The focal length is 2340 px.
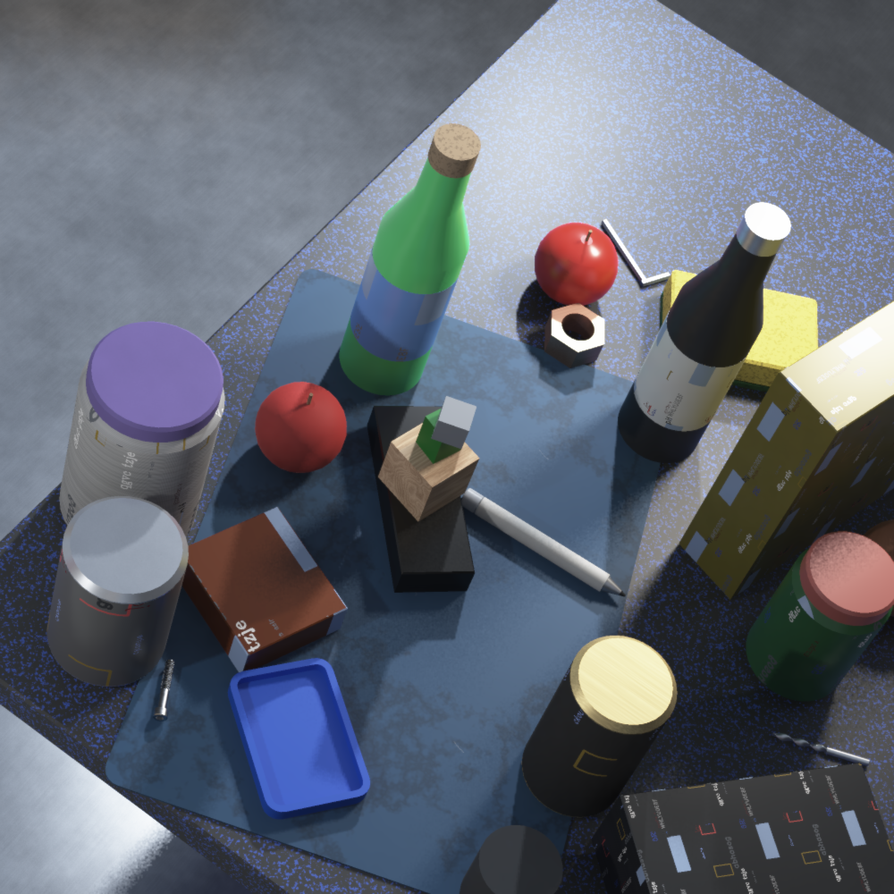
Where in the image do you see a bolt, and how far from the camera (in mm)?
[164, 691], 1443 mm

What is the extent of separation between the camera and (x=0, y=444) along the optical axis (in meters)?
2.273

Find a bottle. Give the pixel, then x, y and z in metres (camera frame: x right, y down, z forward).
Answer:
(412, 271), at (-0.022, -0.113, 1.508)

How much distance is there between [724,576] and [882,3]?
5.049ft

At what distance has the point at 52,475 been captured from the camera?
2.267 m

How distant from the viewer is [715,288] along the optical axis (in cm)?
151.2

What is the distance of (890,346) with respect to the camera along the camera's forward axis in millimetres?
1476

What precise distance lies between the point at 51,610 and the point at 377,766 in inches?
8.79

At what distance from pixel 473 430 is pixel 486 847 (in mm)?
340

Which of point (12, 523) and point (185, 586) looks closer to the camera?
point (185, 586)

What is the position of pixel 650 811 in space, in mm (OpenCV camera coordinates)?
(122, 219, 1410)

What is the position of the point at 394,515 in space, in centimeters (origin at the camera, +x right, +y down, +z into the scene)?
(-3.4, 4.5, 153.3)

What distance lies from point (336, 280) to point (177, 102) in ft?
3.177

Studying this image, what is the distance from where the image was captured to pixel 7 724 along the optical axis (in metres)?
2.109

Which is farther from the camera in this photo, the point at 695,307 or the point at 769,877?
the point at 695,307

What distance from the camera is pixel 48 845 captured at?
2053mm

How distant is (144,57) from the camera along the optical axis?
8.526 feet

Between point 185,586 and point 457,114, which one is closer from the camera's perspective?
point 185,586

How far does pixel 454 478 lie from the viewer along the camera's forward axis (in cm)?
151.9
